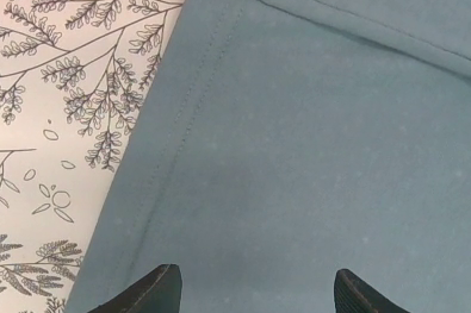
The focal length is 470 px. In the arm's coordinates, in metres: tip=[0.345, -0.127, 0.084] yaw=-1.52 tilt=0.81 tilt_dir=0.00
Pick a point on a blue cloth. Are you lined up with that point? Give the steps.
Blue cloth: pixel (411, 111)
Where the gripper would land if lowered straight down: (247, 250)
Gap right in the image: about 0.073 m
Gap up in the image: about 0.063 m
Image right, in the arm's axes = (cos(yaw), sin(yaw)) = (cos(-1.52), sin(-1.52)) = (0.051, -0.999)
Image up, in the arm's axes = (-sin(yaw), cos(yaw)) = (0.999, 0.051)
Move = gap right * image right + gap up * image up = 0.073 * (0.051, -0.999) + 0.063 * (0.999, 0.051) = (0.067, -0.070) m
New position = tip + move = (0.345, -0.127) + (0.067, -0.070) = (0.412, -0.197) m
Length of the move = sqrt(0.067^2 + (-0.070)^2) = 0.097 m
Lined up (within 0.02 m)? 0.097 >= 0.02, so no
